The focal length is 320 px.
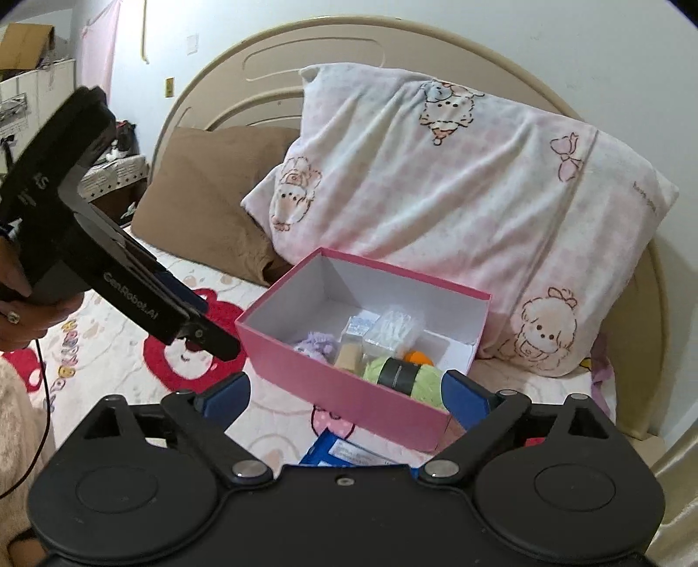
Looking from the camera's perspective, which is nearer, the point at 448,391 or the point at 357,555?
the point at 357,555

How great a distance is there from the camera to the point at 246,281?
641 mm

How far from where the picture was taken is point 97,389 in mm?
413

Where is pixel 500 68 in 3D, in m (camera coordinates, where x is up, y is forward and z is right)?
(0.387, 0.392, 0.254)

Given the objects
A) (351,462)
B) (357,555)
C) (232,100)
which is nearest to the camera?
(357,555)

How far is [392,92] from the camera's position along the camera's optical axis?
0.43 meters

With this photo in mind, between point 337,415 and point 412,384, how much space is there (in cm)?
11.5

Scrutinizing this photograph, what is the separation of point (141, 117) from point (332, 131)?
1.33 metres

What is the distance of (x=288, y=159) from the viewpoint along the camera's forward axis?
1.801ft

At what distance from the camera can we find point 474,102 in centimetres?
39.6

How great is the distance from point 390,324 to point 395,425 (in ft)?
0.52

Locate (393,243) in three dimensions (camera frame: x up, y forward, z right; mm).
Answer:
(95, 506, 75)

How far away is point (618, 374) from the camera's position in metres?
0.48

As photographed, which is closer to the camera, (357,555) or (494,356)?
(357,555)

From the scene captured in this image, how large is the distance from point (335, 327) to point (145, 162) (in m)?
1.43

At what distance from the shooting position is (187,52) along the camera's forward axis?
826 mm

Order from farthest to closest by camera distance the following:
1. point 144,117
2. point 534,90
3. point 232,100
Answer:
point 144,117 → point 232,100 → point 534,90

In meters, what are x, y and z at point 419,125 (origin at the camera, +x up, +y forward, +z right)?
(0.267, 0.430, 0.111)

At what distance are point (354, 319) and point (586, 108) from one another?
54.9cm

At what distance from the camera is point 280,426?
15.73 inches

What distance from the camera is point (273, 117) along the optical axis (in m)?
0.69

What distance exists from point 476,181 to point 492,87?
19.3 centimetres

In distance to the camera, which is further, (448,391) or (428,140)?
(428,140)
